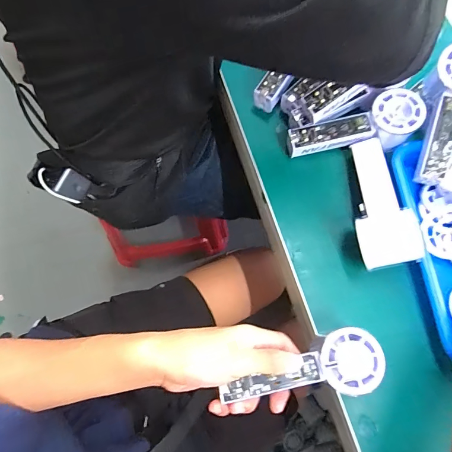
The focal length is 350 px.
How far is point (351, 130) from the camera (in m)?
0.396
